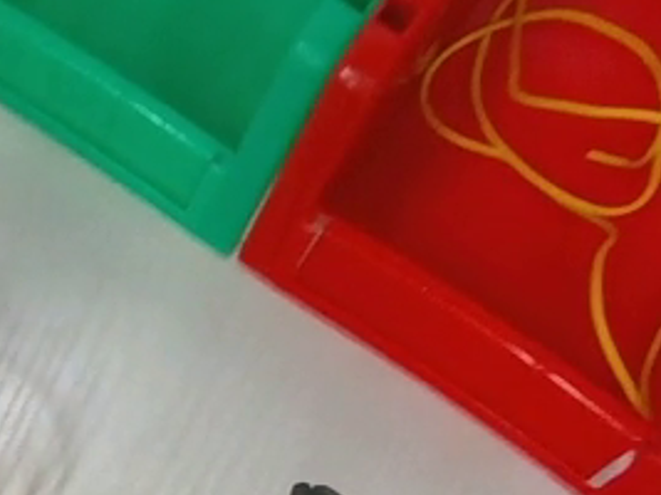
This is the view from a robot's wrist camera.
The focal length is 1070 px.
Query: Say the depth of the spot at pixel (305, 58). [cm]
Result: 24.2
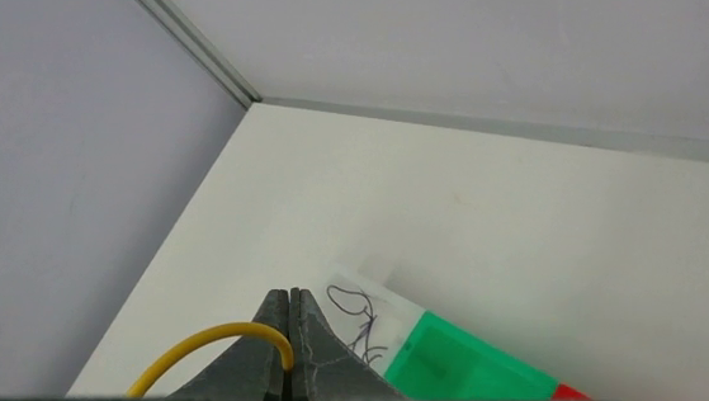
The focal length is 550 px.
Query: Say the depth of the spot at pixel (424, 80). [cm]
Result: 66.4
